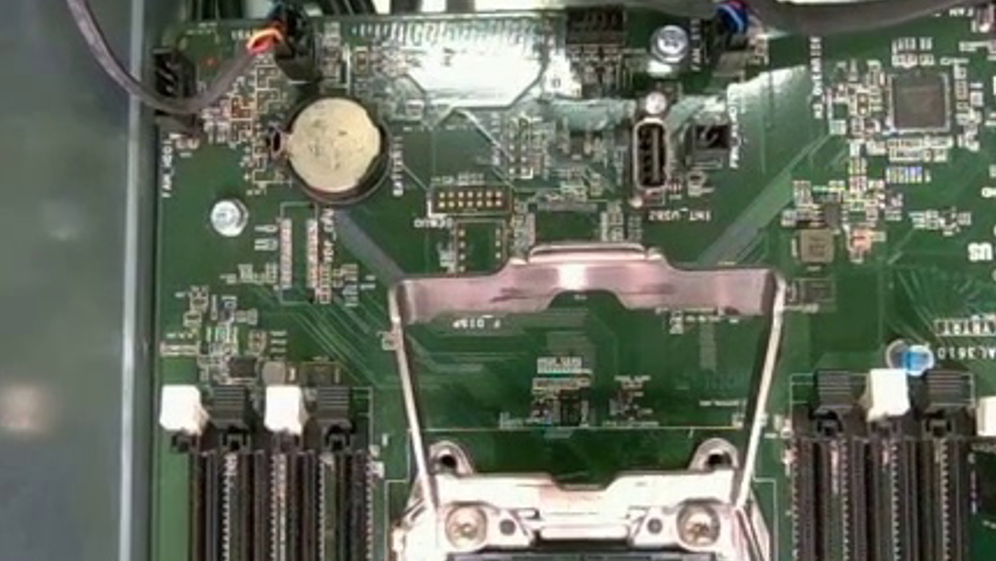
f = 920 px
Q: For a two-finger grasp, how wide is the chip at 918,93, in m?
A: 0.012 metres.
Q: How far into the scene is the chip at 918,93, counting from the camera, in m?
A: 0.191 metres.
